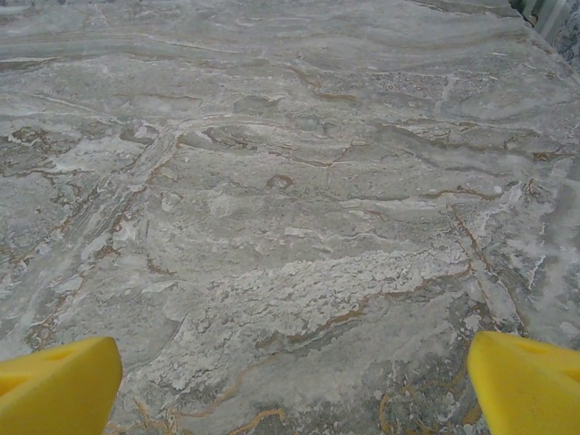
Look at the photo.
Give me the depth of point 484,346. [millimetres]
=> 88
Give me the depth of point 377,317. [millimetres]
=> 155
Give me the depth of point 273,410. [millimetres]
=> 133
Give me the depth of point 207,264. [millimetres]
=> 172
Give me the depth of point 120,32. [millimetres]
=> 321
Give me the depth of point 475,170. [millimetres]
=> 209
